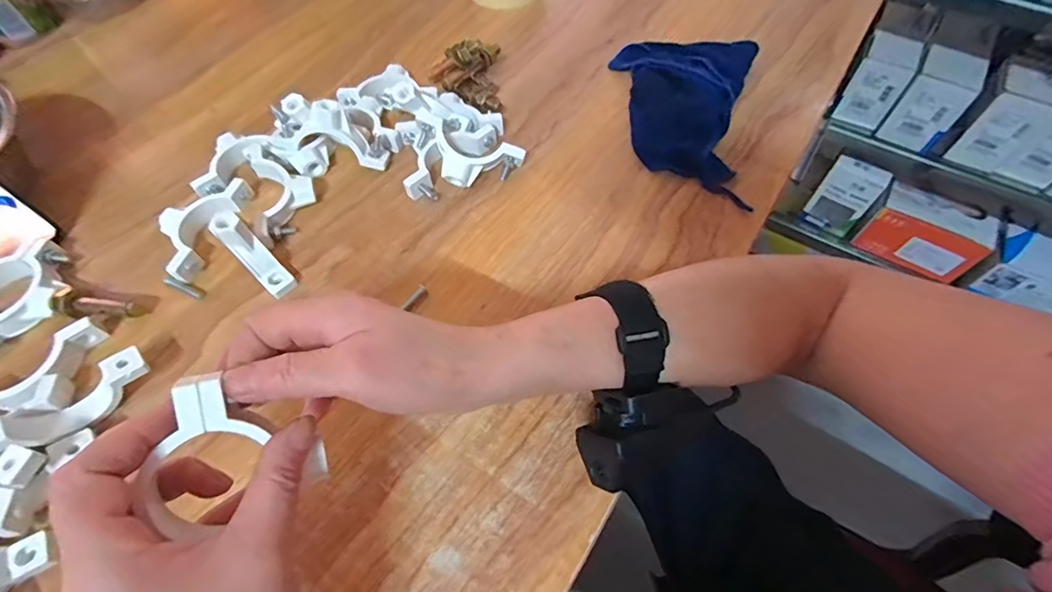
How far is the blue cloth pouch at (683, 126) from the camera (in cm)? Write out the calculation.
Edges: (746, 40), (747, 212)
Real size ~ 14.5 cm
Apparent size = sqrt((747 - 746)**2 + (212 - 40)**2) = 172 px
Focal length ~ 490 px
Depth = focal length * real size / apparent size = 490 * 14.5 / 172 = 41.3 cm
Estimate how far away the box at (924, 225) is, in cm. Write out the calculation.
Edges: (876, 213), (989, 256)
Real size ~ 20.2 cm
Apparent size = sqrt((989 - 876)**2 + (256 - 213)**2) = 121 px
Depth = focal length * real size / apparent size = 490 * 20.2 / 121 = 81.8 cm
